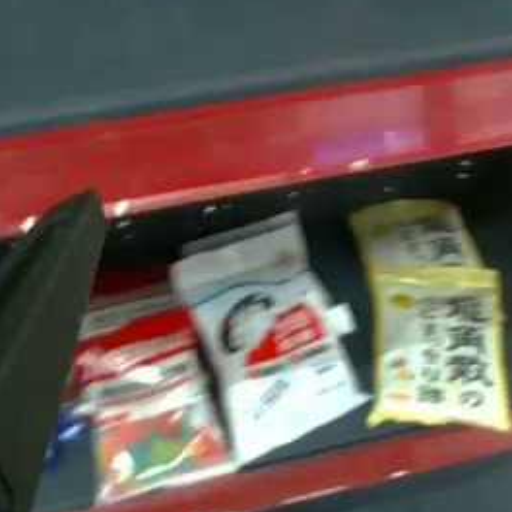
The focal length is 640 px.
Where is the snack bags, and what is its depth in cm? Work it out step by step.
Location: (433, 320)
Opposite edges: (377, 345), (503, 349)
Size in the image = √((503 − 377)² + (349 − 345)²) = 126 px
Real size ≈ 12.7 cm
Distance from the camera = focal length × real size / size in the image = 640 × 12.7 / 126 = 64.5 cm
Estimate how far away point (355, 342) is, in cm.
67.2
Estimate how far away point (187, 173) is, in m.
0.284
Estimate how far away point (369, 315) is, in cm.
69.5
